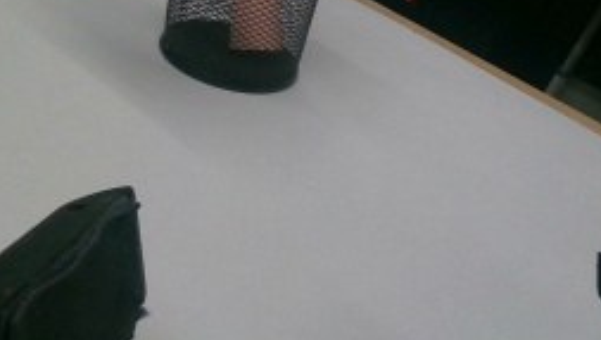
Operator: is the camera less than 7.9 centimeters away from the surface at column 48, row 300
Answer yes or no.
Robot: Yes
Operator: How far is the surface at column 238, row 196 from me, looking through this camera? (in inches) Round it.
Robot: 8 inches
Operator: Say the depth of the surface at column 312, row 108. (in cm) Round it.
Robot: 30 centimeters
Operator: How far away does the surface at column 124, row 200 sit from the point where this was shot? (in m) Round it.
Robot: 0.08 meters
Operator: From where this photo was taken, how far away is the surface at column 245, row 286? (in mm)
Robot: 178 millimeters
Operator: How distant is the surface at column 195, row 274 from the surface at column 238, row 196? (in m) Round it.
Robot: 0.05 meters
